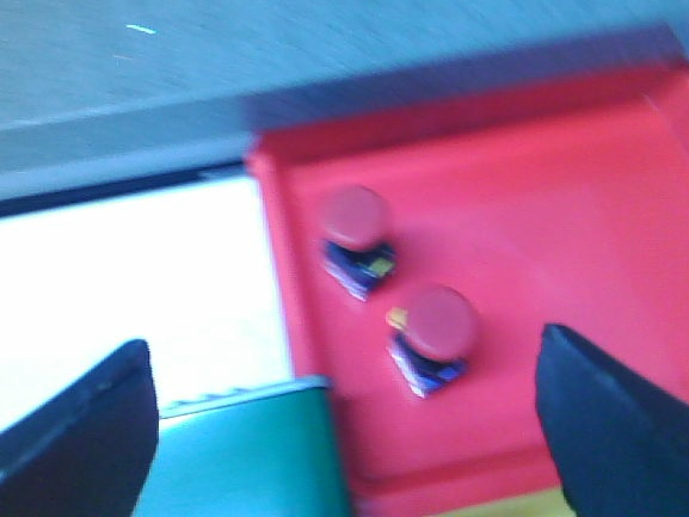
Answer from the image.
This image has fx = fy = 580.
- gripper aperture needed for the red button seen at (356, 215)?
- About 3.8 cm.
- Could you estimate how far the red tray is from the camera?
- About 41.7 cm.
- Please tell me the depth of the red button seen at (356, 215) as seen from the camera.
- About 32.7 cm.
